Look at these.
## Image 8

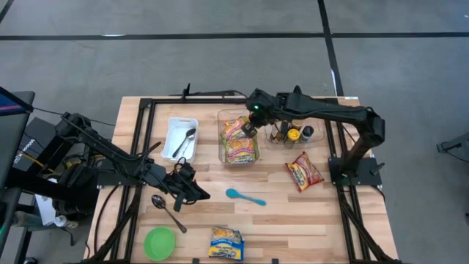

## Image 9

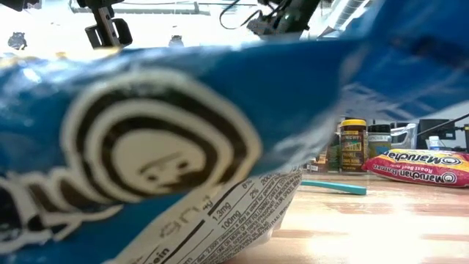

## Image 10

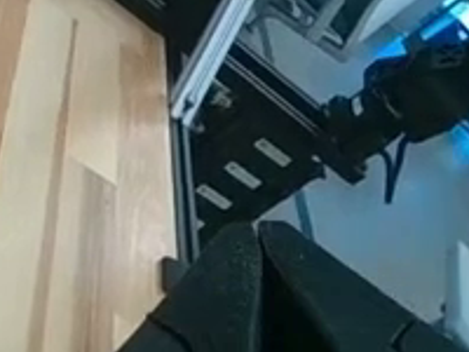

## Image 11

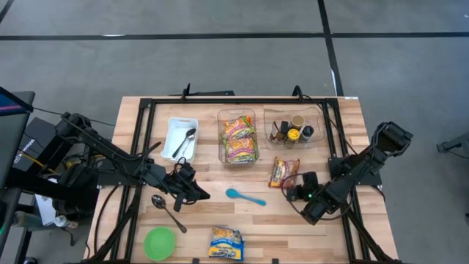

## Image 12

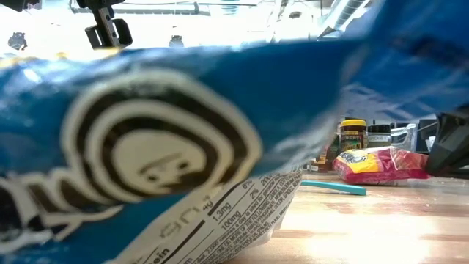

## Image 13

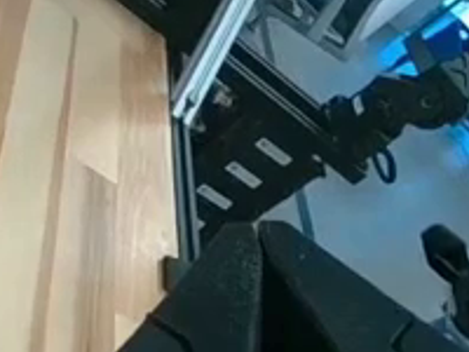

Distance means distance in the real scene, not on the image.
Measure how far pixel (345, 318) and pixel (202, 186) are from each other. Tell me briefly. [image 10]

Best guess: 73.7 cm.

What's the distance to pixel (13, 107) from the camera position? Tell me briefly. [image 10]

Around 46.5 cm.

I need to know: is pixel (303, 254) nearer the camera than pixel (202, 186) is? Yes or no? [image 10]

Yes.

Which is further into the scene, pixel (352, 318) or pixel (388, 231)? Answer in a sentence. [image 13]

I think pixel (388, 231).

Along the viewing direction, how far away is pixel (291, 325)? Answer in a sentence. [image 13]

Pixel (291, 325) sits about 8.4 cm away.

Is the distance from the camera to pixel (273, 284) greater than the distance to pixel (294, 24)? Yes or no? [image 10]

No.

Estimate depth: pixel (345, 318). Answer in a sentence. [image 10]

It's 7.7 cm away.

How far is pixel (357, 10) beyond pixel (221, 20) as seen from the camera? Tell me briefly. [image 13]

by 214.3 cm

